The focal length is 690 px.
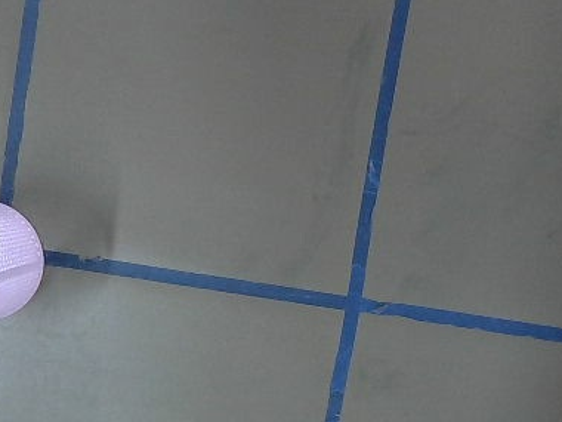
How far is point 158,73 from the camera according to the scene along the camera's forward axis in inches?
18.25

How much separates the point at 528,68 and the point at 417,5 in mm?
85

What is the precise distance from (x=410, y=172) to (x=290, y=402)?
17.7 cm

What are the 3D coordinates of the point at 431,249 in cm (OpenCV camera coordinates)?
(10.2, 2.6, 47.0)

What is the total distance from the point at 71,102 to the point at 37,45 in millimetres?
44

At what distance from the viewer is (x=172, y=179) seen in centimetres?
46.5

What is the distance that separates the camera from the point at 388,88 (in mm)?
468

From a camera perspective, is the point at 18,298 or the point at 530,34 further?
the point at 530,34

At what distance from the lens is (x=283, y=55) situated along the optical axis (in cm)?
46.6

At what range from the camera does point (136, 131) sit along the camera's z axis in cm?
46.4

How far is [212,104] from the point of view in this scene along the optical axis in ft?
1.525

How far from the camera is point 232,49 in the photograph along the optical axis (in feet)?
1.525

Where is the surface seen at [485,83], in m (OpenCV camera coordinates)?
(0.136, -0.084, 0.470)

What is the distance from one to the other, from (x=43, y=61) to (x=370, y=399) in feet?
1.046

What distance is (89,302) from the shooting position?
1.521 feet

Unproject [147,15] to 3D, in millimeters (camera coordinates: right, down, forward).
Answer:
(-89, -129, 463)

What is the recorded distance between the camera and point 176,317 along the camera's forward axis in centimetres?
46.5

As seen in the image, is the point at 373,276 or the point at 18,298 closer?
the point at 18,298

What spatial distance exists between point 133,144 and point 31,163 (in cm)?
7.1

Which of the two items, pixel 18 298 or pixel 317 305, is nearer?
pixel 18 298

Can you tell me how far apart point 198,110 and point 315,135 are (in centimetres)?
8.0
